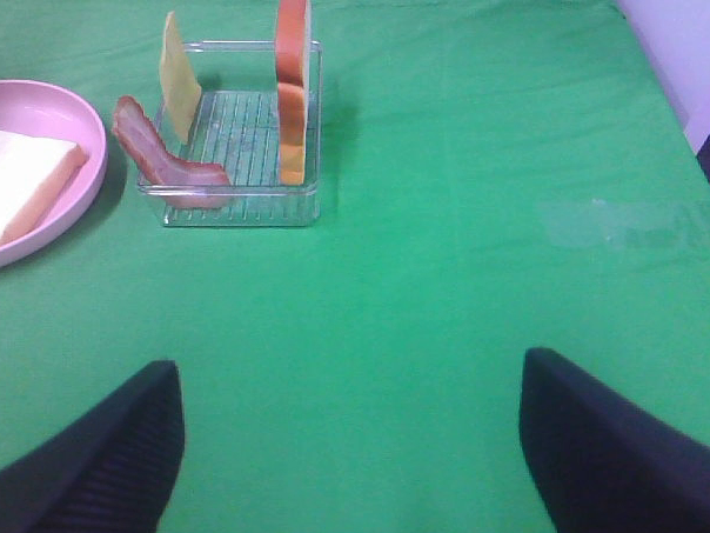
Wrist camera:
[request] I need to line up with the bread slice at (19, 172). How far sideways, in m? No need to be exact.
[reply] From here, 0.25 m left.
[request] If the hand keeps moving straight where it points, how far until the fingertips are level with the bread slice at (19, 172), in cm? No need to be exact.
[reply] Approximately 35 cm.
